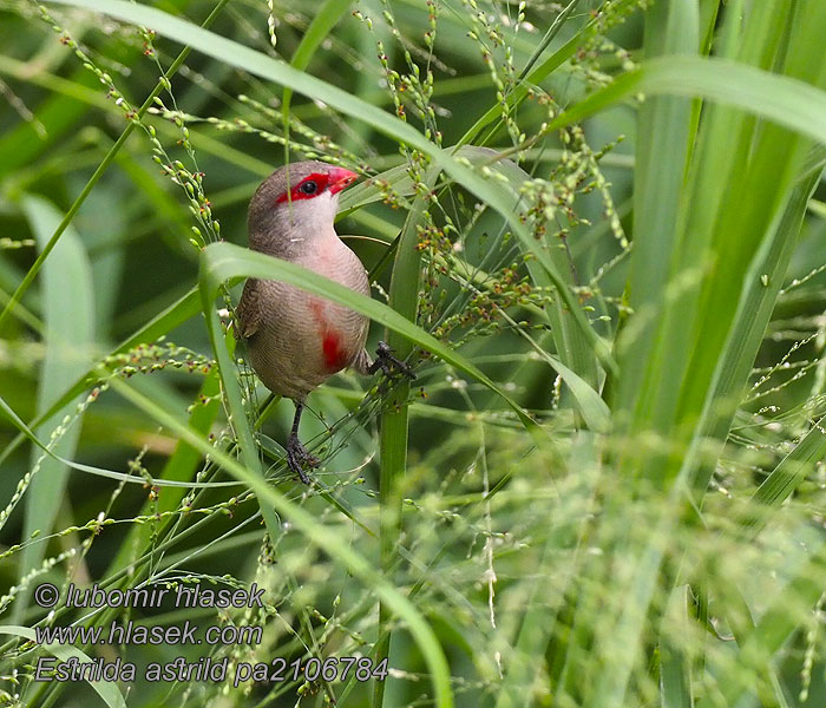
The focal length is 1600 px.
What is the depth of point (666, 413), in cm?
24.6
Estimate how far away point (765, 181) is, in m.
0.241
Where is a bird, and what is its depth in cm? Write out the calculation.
Position in the image: (294, 312)
Edges: (299, 163), (308, 482)
Size in the image = sqrt((308 - 299)^2 + (482 - 163)^2) = 319 px
Actual size: about 6.9 cm
Depth = focal length * actual size / size in the image = 1600 * 6.9 / 319 = 34.6 cm
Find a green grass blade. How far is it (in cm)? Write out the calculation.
Position in the image: (57, 369)
Edges: (18, 617), (60, 214)
Size in the image = sqrt((60 - 18)^2 + (617 - 214)^2) = 405 px
Actual size: about 9.3 cm
Depth = focal length * actual size / size in the image = 1600 * 9.3 / 405 = 36.7 cm
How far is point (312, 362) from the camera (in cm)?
34.7
